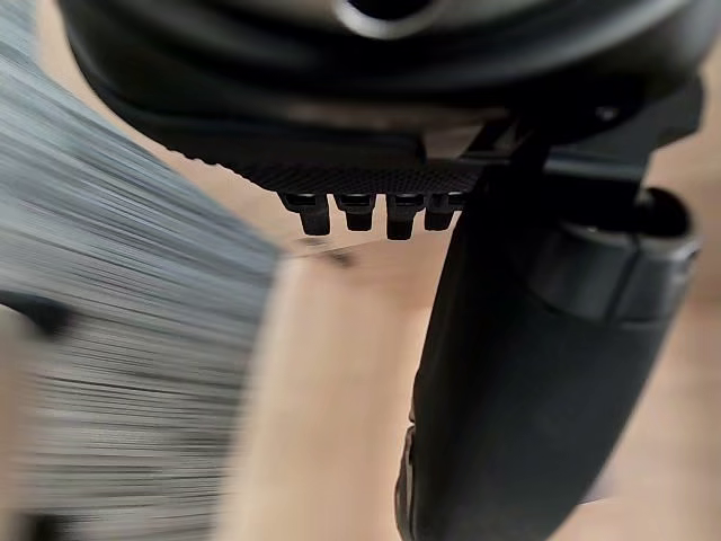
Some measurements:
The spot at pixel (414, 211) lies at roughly 5 inches from the camera.
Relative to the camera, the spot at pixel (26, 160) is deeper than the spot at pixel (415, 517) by 16 inches.
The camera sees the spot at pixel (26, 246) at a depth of 19 inches.
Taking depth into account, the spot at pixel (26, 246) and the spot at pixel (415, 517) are 26 inches apart.
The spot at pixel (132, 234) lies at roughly 22 inches from the camera.
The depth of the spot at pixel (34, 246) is 19 inches.
